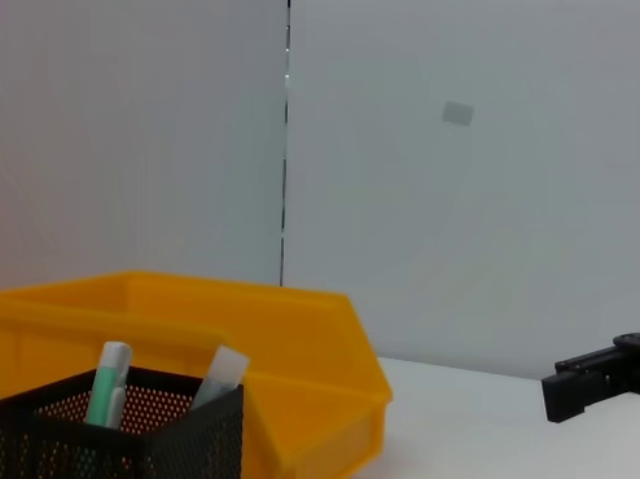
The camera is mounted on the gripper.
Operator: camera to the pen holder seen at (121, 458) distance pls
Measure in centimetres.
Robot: Roughly 27.9 cm.
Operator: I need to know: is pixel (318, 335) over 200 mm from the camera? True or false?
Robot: True.
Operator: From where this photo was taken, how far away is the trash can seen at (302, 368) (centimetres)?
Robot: I'd estimate 52.3 cm.
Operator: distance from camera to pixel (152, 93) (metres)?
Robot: 0.700 m from the camera.
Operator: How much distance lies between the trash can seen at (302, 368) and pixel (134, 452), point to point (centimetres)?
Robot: It comes to 25.2 cm.
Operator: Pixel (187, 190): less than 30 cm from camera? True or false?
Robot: False.
